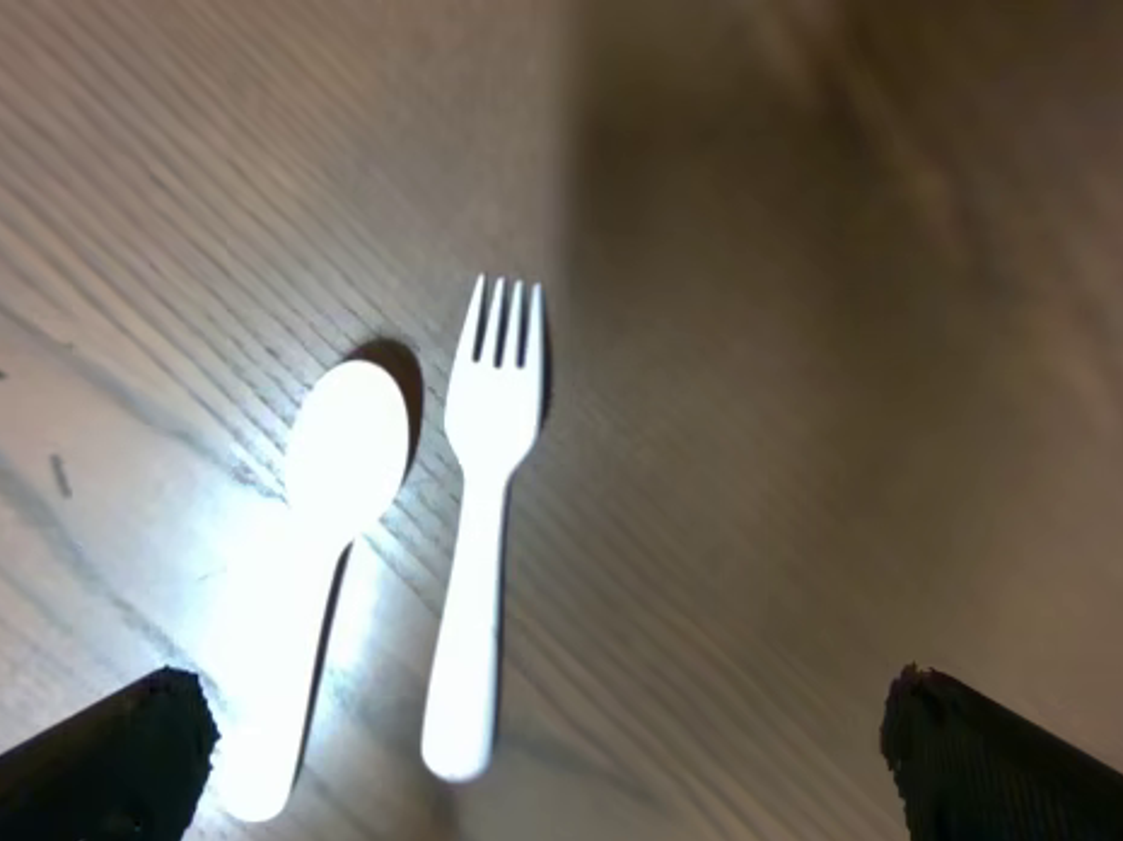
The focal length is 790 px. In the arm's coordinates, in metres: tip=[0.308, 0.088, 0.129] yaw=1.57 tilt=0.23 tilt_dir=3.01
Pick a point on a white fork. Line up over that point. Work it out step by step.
White fork: at (496, 373)
Going straight down, the gripper lands at: (526, 448)
Offset right in the image ≈ -0.009 m
Offset up in the image ≈ 0.022 m
Image right, in the arm's axes = (cos(yaw), sin(yaw)) = (cos(1.57), sin(1.57)) = (0.001, 1.000)
Image up, in the arm's axes = (-sin(yaw), cos(yaw)) = (-1.000, 0.001)
Move = offset right × image right + offset up × image up = -0.009 × (0.001, 1.000) + 0.022 × (-1.000, 0.001) = (-0.022, -0.009) m
New position = tip + move = (0.308, 0.088) + (-0.022, -0.009) = (0.286, 0.079) m
Length of the move = √((-0.022)² + (-0.009)²) = 0.024 m
Already lined up (within 0.02 m)? 0.024 ≥ 0.02, so no
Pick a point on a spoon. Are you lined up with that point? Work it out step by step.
Spoon: at (346, 457)
Going straight down, the gripper lands at: (526, 448)
Offset right in the image ≈ -0.051 m
Offset up in the image ≈ -0.003 m
Image right, in the arm's axes = (cos(yaw), sin(yaw)) = (cos(1.57), sin(1.57)) = (0.001, 1.000)
Image up, in the arm's axes = (-sin(yaw), cos(yaw)) = (-1.000, 0.001)
Move = offset right × image right + offset up × image up = -0.051 × (0.001, 1.000) + (-0.003) × (-1.000, 0.001) = (0.003, -0.051) m
New position = tip + move = (0.308, 0.088) + (0.003, -0.051) = (0.311, 0.037) m
Length of the move = √(0.003² + (-0.051)²) = 0.051 m
Lined up (within 0.02 m)? 0.051 ≥ 0.02, so no
